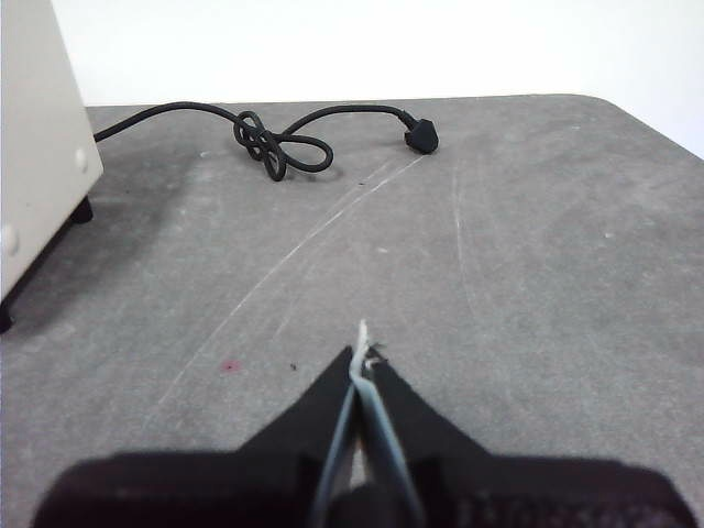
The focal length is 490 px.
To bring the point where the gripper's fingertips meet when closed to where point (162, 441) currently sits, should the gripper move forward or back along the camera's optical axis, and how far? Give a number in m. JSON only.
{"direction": "forward", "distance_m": 0.111}

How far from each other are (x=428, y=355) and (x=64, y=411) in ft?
0.65

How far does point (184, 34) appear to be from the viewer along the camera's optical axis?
648 mm

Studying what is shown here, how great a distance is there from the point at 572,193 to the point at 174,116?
1.648 ft

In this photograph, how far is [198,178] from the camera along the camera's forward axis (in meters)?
0.50

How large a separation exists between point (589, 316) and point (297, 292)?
0.630ft

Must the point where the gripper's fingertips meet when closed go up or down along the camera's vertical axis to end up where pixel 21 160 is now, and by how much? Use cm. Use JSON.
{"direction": "up", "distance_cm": 9.1}

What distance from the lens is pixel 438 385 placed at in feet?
0.89

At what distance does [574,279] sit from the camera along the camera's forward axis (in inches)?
13.84

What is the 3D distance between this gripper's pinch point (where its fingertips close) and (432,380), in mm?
153

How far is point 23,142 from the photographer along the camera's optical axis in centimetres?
31.7

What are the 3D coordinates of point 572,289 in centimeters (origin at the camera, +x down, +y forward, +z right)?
(1.9, 34.2, 14.5)

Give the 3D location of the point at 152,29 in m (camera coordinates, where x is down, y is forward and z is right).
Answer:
(-0.300, 0.641, -0.268)

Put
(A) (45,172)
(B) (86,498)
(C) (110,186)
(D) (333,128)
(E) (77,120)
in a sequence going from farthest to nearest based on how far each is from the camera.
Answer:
1. (D) (333,128)
2. (C) (110,186)
3. (E) (77,120)
4. (A) (45,172)
5. (B) (86,498)

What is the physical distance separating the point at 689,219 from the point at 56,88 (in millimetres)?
509

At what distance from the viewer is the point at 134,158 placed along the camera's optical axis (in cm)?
53.9

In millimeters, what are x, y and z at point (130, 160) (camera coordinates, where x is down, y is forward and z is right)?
(-110, 536, -248)

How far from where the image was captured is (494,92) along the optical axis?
713 mm

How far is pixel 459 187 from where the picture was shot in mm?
479

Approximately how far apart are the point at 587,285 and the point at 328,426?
308 millimetres

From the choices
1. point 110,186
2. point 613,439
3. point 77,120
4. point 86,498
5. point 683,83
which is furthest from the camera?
point 683,83

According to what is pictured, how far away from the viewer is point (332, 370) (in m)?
0.11

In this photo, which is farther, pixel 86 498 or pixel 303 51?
pixel 303 51

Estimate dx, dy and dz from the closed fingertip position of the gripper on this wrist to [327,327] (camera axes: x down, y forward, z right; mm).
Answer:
(15, 180, -21)

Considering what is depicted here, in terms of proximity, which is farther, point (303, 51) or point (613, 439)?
point (303, 51)

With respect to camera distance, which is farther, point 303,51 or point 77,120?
point 303,51

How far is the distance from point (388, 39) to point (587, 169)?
323 millimetres
